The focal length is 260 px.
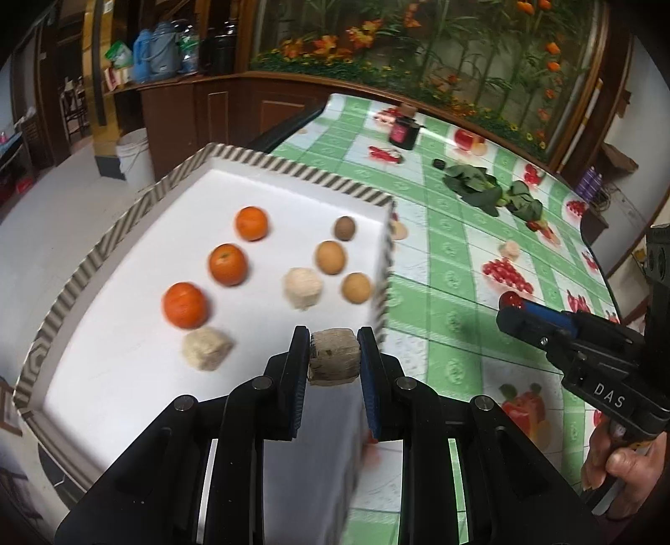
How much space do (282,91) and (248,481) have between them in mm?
1408

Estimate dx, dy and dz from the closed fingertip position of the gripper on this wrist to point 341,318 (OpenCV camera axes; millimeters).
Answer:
(8, 0, 67)

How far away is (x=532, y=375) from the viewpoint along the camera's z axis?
192 mm

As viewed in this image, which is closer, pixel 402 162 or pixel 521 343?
pixel 521 343

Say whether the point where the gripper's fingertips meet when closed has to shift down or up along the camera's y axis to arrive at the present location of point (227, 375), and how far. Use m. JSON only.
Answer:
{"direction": "down", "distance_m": 0.031}

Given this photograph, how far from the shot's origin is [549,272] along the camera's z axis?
31.1 centimetres

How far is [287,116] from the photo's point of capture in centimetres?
115.3

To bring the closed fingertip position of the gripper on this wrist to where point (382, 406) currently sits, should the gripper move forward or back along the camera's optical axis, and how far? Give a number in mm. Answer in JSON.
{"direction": "back", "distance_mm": 60}

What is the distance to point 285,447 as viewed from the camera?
13.0 cm

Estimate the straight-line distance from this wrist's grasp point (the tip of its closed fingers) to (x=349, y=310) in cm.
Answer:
7.5

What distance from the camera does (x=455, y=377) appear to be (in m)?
0.183

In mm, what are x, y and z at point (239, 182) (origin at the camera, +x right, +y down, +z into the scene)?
(-107, -106, 271)

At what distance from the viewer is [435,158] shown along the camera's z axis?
477 millimetres

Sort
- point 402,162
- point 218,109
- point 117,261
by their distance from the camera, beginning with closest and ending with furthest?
point 117,261 < point 402,162 < point 218,109

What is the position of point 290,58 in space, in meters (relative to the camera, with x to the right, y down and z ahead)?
(-0.207, -1.070, 0.940)

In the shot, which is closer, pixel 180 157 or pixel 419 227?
pixel 419 227

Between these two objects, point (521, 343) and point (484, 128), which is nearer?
point (521, 343)

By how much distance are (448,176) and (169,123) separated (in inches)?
57.08

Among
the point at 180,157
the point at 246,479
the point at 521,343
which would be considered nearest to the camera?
the point at 246,479

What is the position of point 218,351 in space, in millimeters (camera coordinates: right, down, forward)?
(-70, 48, 143)

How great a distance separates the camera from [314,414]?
147mm

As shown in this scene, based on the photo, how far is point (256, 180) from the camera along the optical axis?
0.275 metres

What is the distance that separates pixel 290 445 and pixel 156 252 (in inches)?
7.41

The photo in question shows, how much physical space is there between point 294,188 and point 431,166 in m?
0.304

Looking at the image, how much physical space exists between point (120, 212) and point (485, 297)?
6.011 ft

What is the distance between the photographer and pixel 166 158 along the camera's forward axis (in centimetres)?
123.0

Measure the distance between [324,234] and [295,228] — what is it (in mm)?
29
